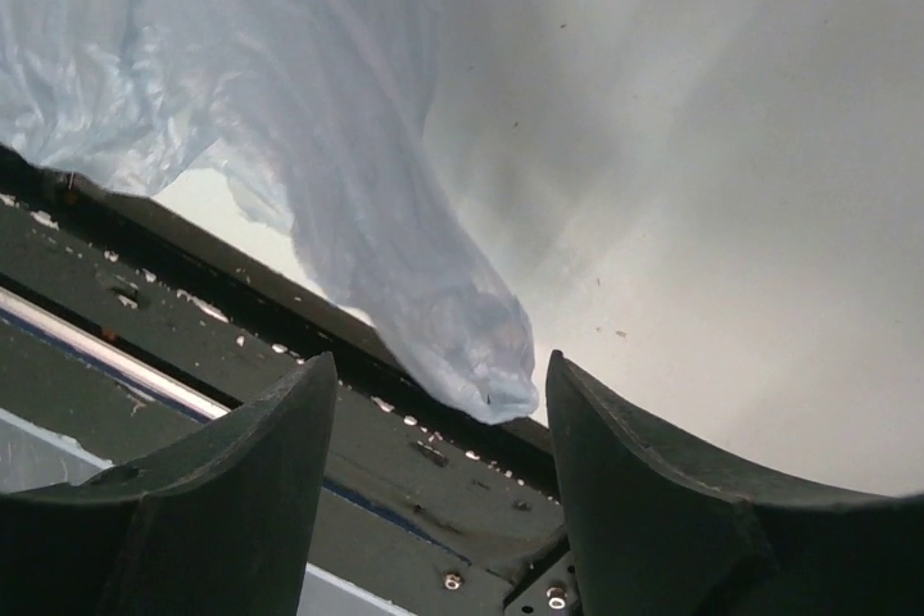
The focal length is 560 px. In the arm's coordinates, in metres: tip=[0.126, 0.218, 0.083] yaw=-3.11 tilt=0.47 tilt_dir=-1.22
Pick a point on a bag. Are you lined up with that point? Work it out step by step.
Bag: pixel (132, 90)
Going straight down, the gripper lands at: (468, 274)
Gap right in the picture: about -0.117 m
Gap up in the picture: about 0.067 m
Picture right, in the arm's axes = (cos(yaw), sin(yaw)) = (cos(-3.11), sin(-3.11)) = (-1.000, -0.032)
Picture up, in the arm's axes = (-sin(yaw), cos(yaw)) = (0.032, -1.000)
Move = gap right * picture right + gap up * picture up = -0.117 * (-1.000, -0.032) + 0.067 * (0.032, -1.000) = (0.119, -0.063) m
New position = tip + move = (0.126, 0.218) + (0.119, -0.063) = (0.245, 0.155) m
Distance to move = sqrt(0.119^2 + (-0.063)^2) = 0.135 m
Lined up (within 0.02 m)? 0.135 >= 0.02, so no
